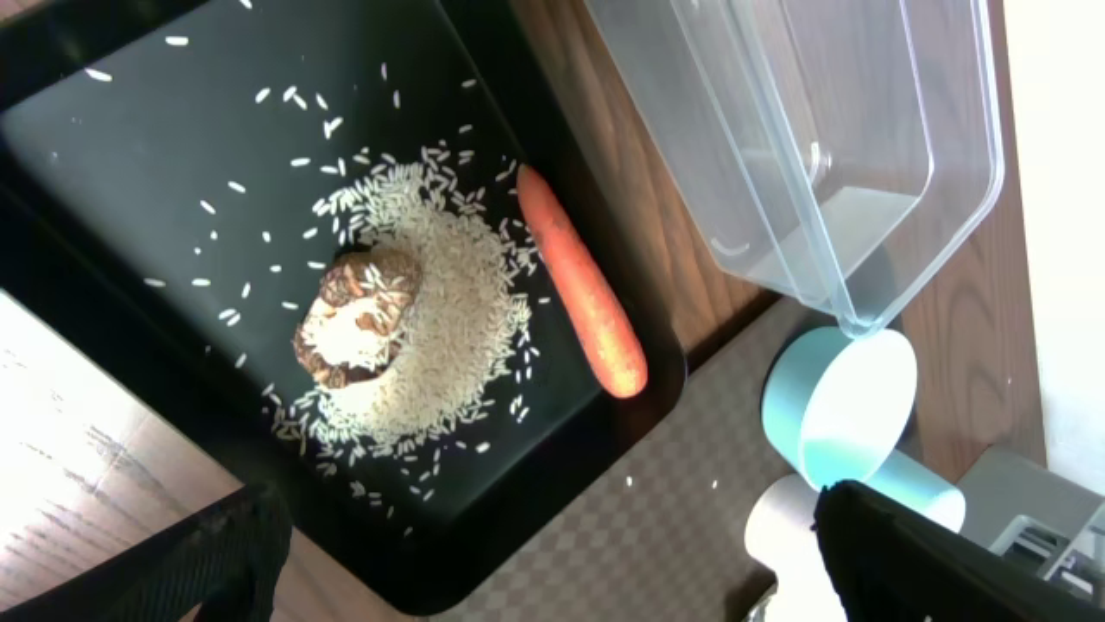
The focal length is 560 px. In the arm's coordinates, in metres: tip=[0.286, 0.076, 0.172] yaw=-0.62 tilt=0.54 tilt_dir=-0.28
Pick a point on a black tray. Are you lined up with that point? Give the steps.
Black tray: pixel (128, 147)
Where the gripper would land: (364, 297)
Error right in the image ≈ -0.072 m
Error up in the image ≈ 0.058 m
Image right, in the arm's axes = (cos(yaw), sin(yaw)) = (cos(-0.62), sin(-0.62)) = (0.814, -0.581)
Image up, in the arm's axes = (-sin(yaw), cos(yaw)) = (0.581, 0.814)
Move = error right × image right + error up × image up = -0.072 × (0.814, -0.581) + 0.058 × (0.581, 0.814) = (-0.025, 0.089) m
New position = tip + move = (0.286, 0.076) + (-0.025, 0.089) = (0.261, 0.165) m
Distance to move = √((-0.025)² + 0.089²) = 0.092 m
Lined up (within 0.02 m)? 0.092 ≥ 0.02, so no
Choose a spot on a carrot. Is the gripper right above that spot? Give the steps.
Carrot: pixel (605, 329)
Where the gripper would land: (364, 297)
Error right in the image ≈ 0.117 m
Error up in the image ≈ -0.030 m
Image right, in the arm's axes = (cos(yaw), sin(yaw)) = (cos(-0.62), sin(-0.62)) = (0.814, -0.581)
Image up, in the arm's axes = (-sin(yaw), cos(yaw)) = (0.581, 0.814)
Move = error right × image right + error up × image up = 0.117 × (0.814, -0.581) + (-0.030) × (0.581, 0.814) = (0.078, -0.092) m
New position = tip + move = (0.286, 0.076) + (0.078, -0.092) = (0.364, -0.016) m
Distance to move = √(0.078² + (-0.092)²) = 0.121 m
Lined up (within 0.02 m)? 0.121 ≥ 0.02, so no
